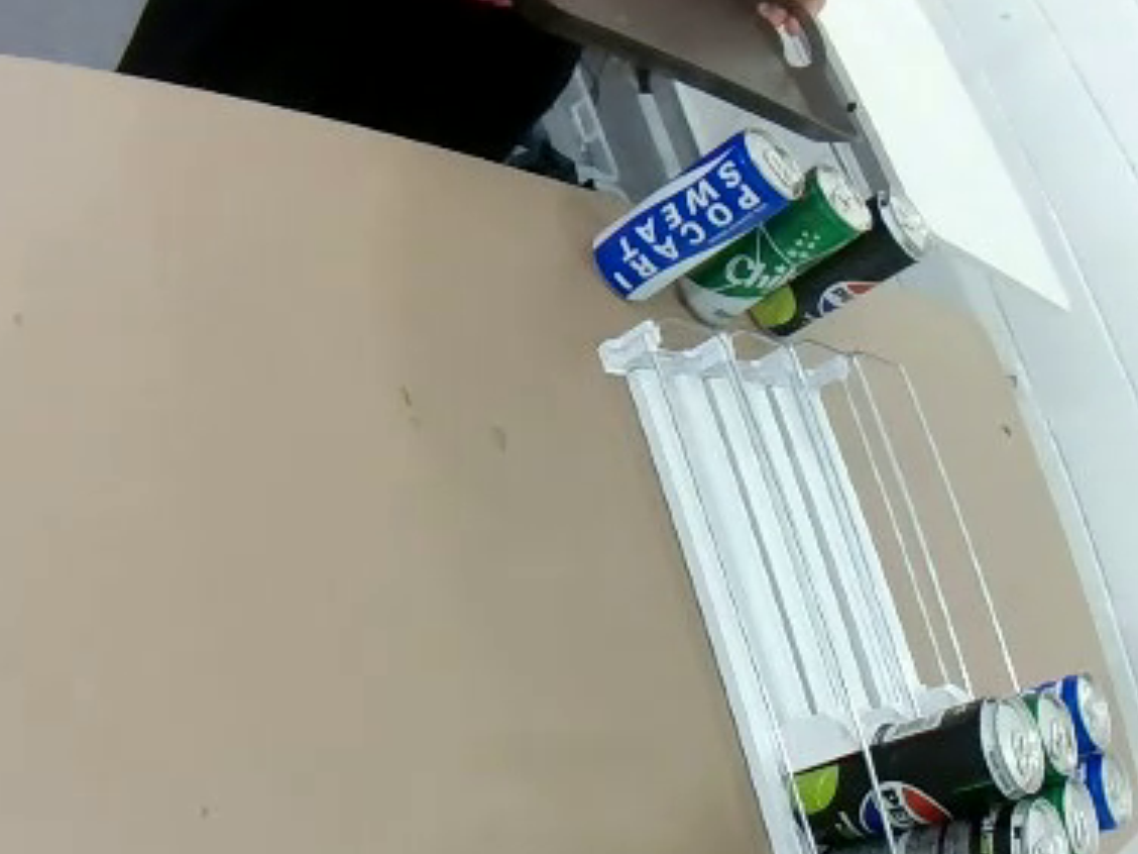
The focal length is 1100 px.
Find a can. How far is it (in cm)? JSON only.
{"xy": [749, 177], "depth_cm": 58.9}
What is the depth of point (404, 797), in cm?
44.8
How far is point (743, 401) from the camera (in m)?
0.717
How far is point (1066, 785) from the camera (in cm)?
57.1
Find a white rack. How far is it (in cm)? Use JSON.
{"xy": [776, 443], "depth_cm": 72.6}
